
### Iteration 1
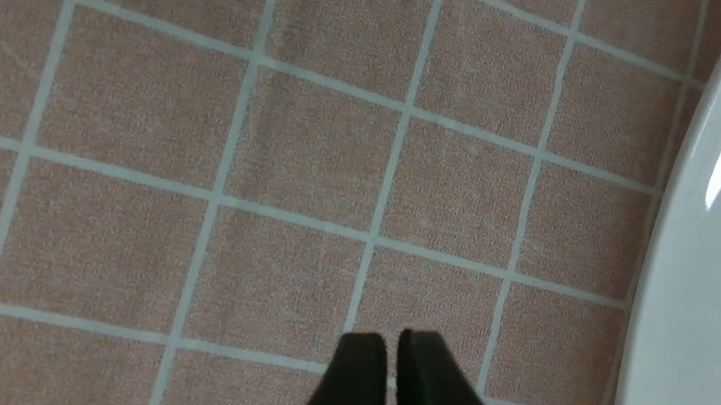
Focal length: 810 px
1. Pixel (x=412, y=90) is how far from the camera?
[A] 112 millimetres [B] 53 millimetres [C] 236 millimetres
[C] 236 millimetres
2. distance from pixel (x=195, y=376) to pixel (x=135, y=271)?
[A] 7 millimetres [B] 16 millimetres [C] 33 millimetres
[C] 33 millimetres

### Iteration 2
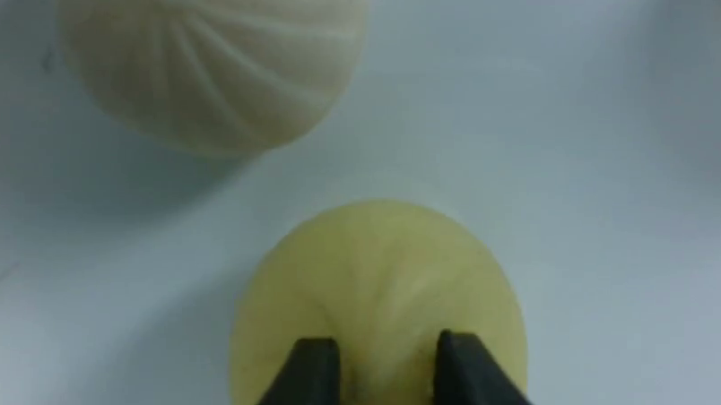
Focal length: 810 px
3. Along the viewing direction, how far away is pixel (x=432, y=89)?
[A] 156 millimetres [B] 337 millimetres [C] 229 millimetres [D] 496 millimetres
[A] 156 millimetres
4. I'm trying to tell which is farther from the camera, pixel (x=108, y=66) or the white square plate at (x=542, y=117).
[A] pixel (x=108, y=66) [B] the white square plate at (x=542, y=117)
[B] the white square plate at (x=542, y=117)
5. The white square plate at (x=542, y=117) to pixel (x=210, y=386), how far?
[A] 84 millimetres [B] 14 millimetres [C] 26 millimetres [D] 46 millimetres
[A] 84 millimetres
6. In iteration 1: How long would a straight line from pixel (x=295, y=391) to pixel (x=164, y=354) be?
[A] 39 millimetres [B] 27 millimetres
[A] 39 millimetres
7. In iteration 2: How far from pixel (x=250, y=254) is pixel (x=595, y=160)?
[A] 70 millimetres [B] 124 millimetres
[A] 70 millimetres
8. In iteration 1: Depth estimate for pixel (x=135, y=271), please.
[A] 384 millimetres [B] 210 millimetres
[B] 210 millimetres
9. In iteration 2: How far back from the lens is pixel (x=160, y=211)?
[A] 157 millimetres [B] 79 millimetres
[A] 157 millimetres
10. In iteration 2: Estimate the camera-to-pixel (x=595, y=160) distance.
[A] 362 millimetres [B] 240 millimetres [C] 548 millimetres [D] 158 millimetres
[D] 158 millimetres
